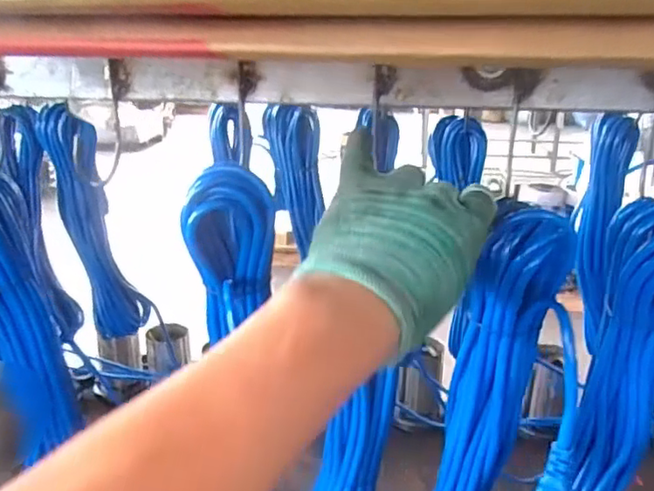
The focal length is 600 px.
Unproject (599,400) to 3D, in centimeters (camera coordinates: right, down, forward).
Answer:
(21.1, 12.0, 46.5)

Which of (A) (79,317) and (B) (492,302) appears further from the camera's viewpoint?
(A) (79,317)

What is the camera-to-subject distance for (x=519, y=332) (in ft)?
1.398

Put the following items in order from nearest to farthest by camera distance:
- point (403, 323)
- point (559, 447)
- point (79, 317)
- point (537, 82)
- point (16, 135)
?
point (403, 323) < point (559, 447) < point (537, 82) < point (16, 135) < point (79, 317)

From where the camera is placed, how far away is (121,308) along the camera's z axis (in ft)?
2.997

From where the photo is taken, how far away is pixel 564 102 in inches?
16.79

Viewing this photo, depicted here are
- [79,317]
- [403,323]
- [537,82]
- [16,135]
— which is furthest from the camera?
[79,317]

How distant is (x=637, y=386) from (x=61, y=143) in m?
0.743

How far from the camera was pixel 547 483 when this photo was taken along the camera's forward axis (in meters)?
0.381

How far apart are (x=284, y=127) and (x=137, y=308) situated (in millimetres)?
373

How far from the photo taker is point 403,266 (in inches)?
12.37

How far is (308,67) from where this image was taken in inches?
17.09

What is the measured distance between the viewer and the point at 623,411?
18.23 inches

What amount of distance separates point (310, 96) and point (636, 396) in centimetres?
33.4

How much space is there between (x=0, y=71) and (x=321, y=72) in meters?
0.254

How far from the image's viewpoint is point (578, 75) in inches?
16.37

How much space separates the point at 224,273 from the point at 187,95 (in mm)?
142

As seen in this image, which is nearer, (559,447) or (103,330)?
(559,447)

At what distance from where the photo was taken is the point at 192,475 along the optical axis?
8.93 inches

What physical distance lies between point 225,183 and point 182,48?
0.729 ft

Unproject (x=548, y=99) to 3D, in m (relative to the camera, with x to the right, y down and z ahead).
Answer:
(0.158, -0.104, 0.428)

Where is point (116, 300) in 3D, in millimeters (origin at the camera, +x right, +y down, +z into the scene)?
(-318, 84, 906)

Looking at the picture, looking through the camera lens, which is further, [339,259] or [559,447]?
[559,447]
